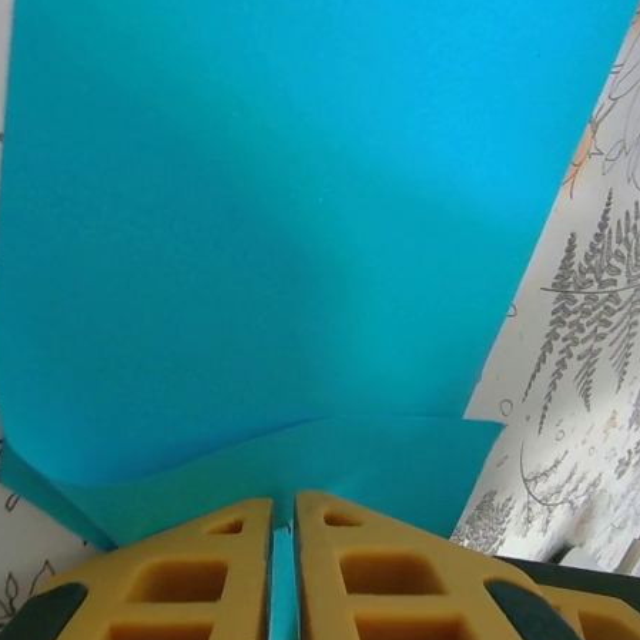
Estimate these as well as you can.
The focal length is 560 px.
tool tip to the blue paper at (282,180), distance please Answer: Roughly 56 mm.
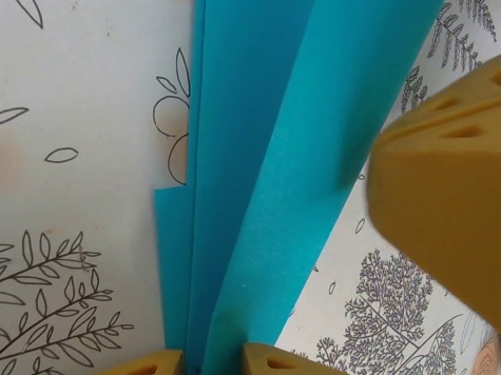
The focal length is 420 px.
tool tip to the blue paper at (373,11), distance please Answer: Roughly 82 mm.
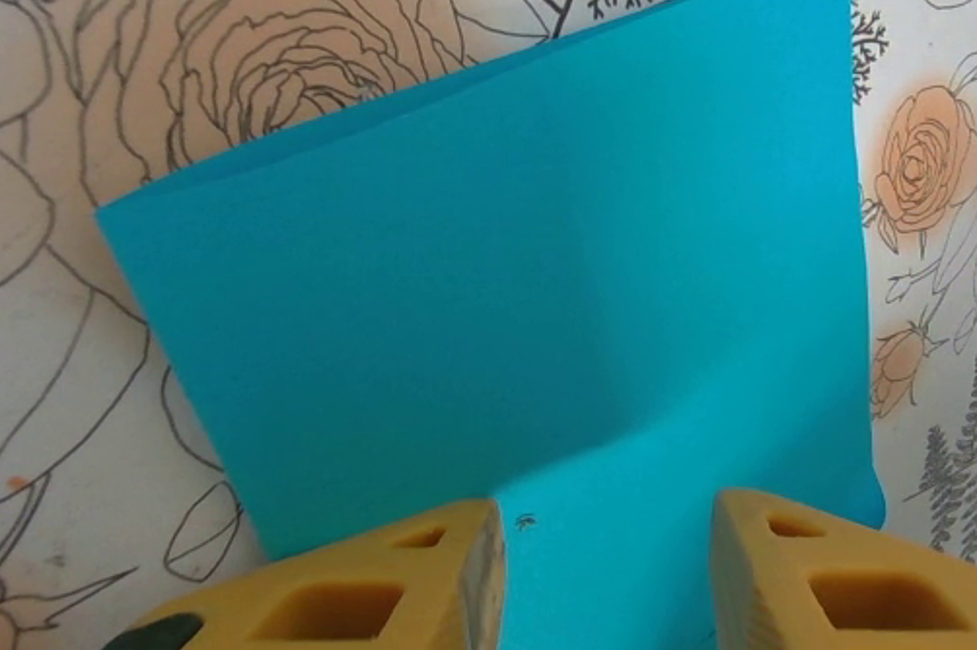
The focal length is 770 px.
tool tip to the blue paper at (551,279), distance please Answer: Roughly 32 mm.
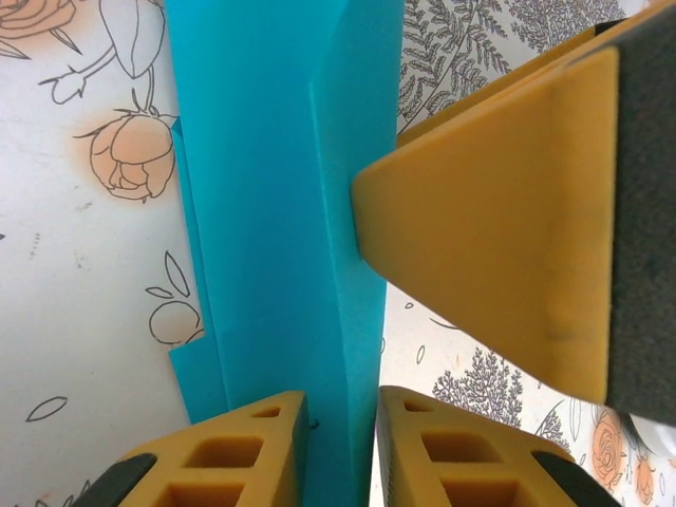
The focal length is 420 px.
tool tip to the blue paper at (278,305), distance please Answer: Roughly 30 mm.
